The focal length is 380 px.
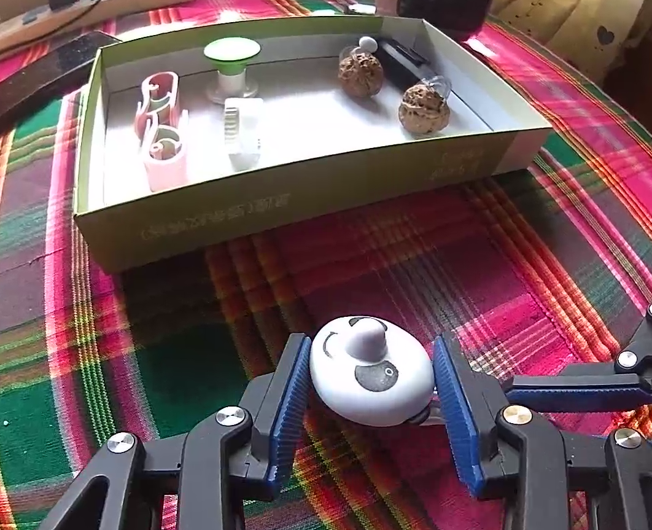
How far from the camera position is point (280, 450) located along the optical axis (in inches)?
3.03

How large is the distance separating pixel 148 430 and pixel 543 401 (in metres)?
0.136

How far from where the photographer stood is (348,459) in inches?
4.44

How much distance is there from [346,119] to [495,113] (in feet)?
0.335

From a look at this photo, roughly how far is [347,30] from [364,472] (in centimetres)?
26.8

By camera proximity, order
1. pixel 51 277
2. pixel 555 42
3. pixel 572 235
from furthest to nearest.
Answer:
pixel 555 42 > pixel 572 235 > pixel 51 277

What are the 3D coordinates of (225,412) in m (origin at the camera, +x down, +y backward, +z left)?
(0.035, -0.082, 0.024)

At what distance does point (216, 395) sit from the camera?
0.120 metres

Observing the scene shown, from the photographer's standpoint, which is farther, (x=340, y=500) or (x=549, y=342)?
(x=549, y=342)

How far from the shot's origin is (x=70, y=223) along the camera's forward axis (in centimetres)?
14.9

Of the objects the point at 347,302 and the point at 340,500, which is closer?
the point at 340,500

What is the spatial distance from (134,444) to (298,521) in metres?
0.060

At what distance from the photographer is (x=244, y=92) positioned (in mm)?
209

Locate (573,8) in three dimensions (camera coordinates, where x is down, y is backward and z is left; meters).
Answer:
(-0.529, -0.517, -0.493)

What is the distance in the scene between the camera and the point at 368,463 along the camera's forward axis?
112mm

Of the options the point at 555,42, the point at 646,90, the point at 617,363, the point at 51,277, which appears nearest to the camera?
the point at 617,363

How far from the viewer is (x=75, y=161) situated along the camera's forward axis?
170 millimetres

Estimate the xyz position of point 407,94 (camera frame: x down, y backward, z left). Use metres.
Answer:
(-0.098, -0.199, -0.045)

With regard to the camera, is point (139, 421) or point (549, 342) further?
point (549, 342)

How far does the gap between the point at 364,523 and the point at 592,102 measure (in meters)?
0.439

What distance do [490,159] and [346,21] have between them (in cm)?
14.7

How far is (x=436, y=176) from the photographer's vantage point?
6.92 inches

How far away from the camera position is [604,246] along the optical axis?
0.604 ft
